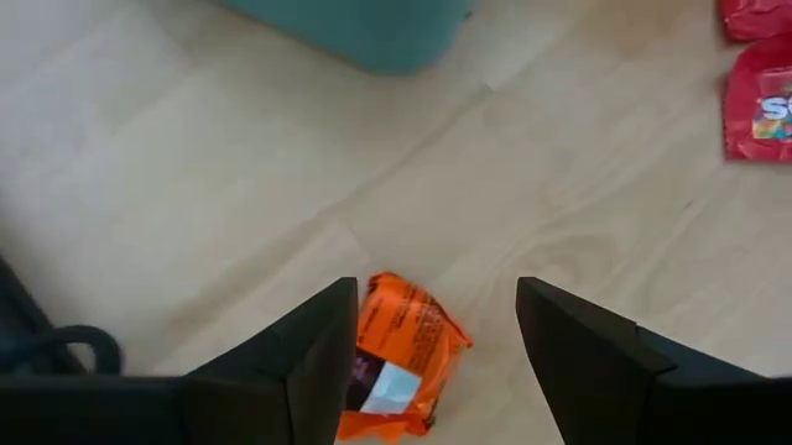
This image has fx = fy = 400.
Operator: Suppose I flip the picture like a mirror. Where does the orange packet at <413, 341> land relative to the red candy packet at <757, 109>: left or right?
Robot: Right.
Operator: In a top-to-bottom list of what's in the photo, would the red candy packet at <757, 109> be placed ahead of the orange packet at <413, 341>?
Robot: Yes.
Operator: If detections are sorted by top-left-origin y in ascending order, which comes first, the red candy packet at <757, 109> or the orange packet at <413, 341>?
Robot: The red candy packet.
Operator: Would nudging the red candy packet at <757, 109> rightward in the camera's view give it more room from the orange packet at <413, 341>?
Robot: Yes.
